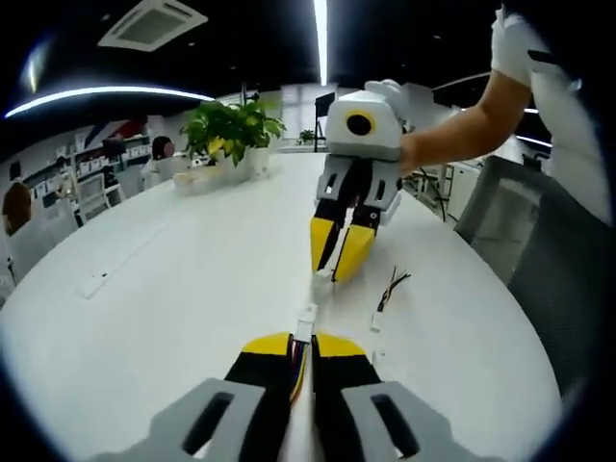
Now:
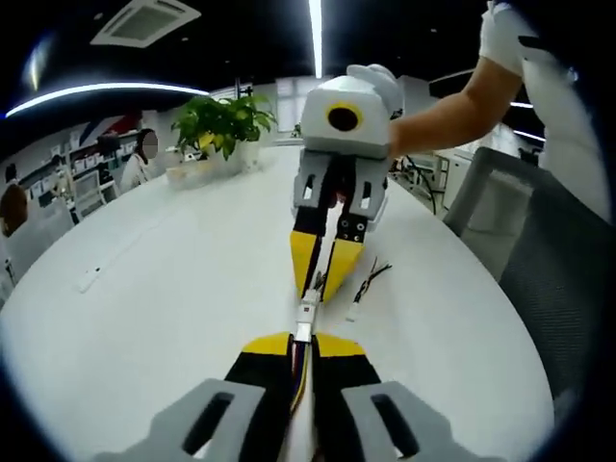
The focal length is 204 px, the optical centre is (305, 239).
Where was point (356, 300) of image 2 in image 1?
[379, 310]
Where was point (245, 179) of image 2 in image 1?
[253, 186]
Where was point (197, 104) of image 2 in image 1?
[207, 109]
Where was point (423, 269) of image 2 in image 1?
[440, 278]
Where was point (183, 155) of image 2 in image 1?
[191, 160]
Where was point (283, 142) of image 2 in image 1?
[289, 150]
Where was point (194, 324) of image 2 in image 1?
[213, 336]
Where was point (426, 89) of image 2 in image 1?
[430, 97]
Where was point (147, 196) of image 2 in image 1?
[154, 201]
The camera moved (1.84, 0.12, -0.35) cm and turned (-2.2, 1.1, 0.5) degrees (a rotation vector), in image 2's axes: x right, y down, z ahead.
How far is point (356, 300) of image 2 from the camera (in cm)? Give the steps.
Match in image 1: (379, 310)
Lens distortion: too large to triangulate
Estimated depth ≈ 17.4 cm
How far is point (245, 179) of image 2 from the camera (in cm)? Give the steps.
Match in image 1: (253, 186)
Lens distortion: small
Corrected for the turn = (253, 186) rotated by (2.2, -1.1, -0.5) degrees = (248, 178)
Disparity in x = 248 - 245 = 3 px, too small to triangulate
Estimated depth ≈ 59.1 cm
